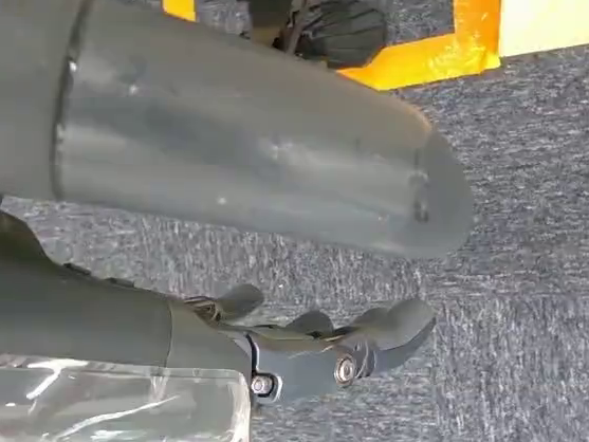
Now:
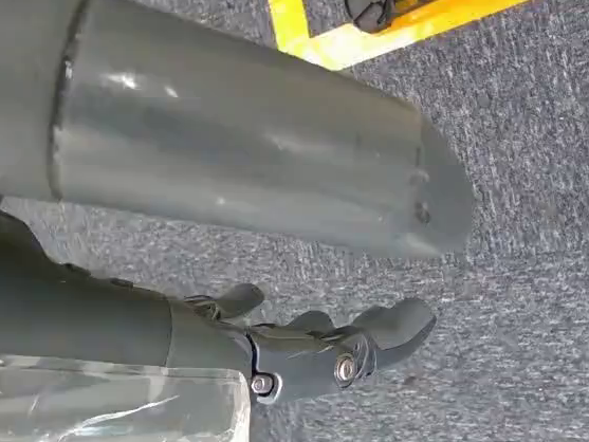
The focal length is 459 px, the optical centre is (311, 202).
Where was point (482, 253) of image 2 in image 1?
[329, 297]
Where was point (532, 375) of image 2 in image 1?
[359, 406]
